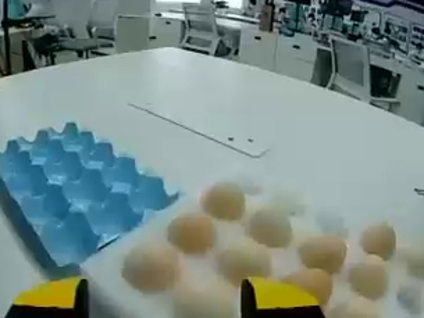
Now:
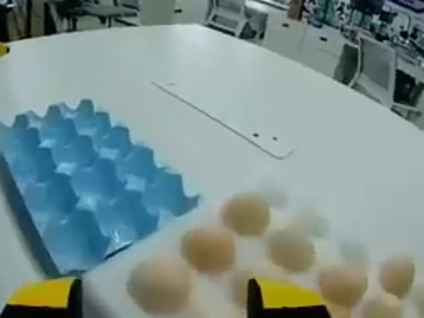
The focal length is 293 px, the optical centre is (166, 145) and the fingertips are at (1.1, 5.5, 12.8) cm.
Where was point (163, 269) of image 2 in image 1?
[152, 253]
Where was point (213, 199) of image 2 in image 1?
[193, 191]
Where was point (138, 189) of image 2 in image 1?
[123, 192]
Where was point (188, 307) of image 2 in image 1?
[177, 283]
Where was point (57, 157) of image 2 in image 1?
[48, 171]
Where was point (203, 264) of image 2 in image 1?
[188, 247]
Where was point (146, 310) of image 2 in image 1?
[138, 289]
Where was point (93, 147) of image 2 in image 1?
[81, 162]
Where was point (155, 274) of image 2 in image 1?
[144, 258]
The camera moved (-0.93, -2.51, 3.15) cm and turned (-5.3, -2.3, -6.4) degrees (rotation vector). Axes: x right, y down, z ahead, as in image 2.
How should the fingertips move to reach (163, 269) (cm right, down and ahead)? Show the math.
Same point in image 1: (152, 253)
Lens distortion: small
Without the rotation = (152, 253) rotated by (5.3, 2.3, 6.4) degrees = (154, 222)
Disparity in y = 222 - 269 = -47 px
Pixels from centre = 222 - 145 = 77 px
Depth = (focal length * move down - pixels from centre * move ahead) / disparity = (293 * (-2.51) - 77 * 3.15) / (-47) = (-735.43 - 242.55) / (-47) = -977.98 / (-47) = 20.8 cm
Right of the camera: about -0.2 cm
Down from the camera: about 9.4 cm
From the fingertips = (right, down, depth) - fingertips = (-0.2, 9.4, 20.8) - (1.1, 5.5, 12.8) = (-1.3, 3.9, 8.0) cm
Is that point where the fingertips would close? no
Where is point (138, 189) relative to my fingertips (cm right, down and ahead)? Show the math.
Same point in image 1: (123, 192)
Lens distortion: small
Without the rotation = (123, 192) rotated by (5.3, 2.3, 6.4) degrees = (132, 160)
Disparity in y = 160 - 189 = -29 px
Pixels from centre = 160 - 145 = 15 px
Depth = (focal length * move down - pixels from centre * move ahead) / disparity = (293 * (-2.51) - 15 * 3.15) / (-29) = (-735.43 - 47.25) / (-29) = -782.68 / (-29) = 27.0 cm
Right of the camera = (x - centre x) * depth / focal length = (138 - 166) * 27.0 / 293 = -2.6 cm
Down from the camera = (y - centre y) * depth / focal length = (189 - 145) * 27.0 / 293 = 4.1 cm
From the fingertips = (right, down, depth) - fingertips = (-2.6, 4.1, 27.0) - (1.1, 5.5, 12.8) = (-3.7, -1.4, 14.2) cm
Is that point where the fingertips would close? no
